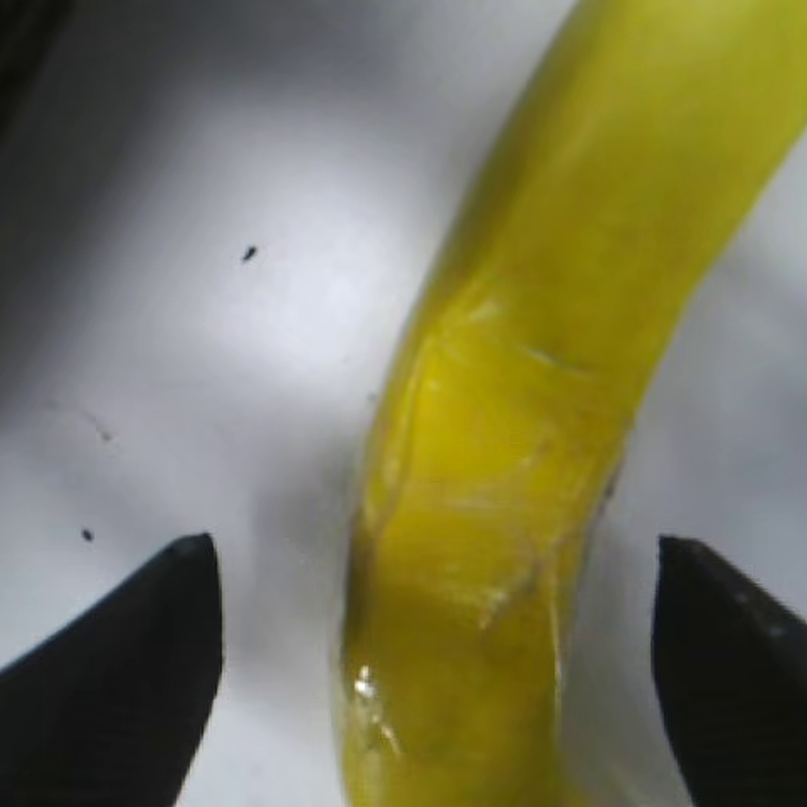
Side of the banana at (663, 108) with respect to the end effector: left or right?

Right

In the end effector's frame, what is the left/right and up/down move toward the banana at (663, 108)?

1.2 inches right, 2.7 inches up

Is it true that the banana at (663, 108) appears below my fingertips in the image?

No

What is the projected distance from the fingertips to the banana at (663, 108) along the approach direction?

0.7 inches

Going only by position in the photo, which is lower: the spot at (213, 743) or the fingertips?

The spot at (213, 743)

